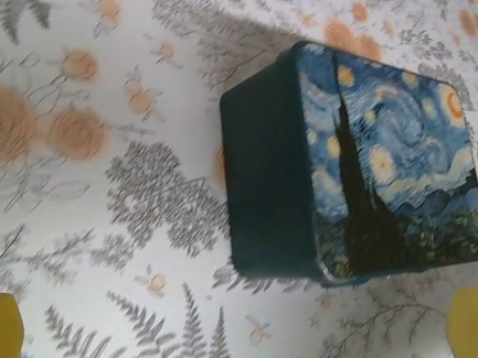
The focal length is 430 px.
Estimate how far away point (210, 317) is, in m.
0.244
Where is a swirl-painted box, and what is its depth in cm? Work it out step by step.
Location: (352, 187)
Endpoints: (344, 53), (363, 280)
Apparent span = sqrt((363 - 344)**2 + (280 - 53)**2) = 228 px
Actual span ~ 12.7 cm
Distance = focal length * actual span / apparent span = 430 * 12.7 / 228 = 24.0 cm
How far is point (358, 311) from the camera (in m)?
0.313
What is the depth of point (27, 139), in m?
0.211
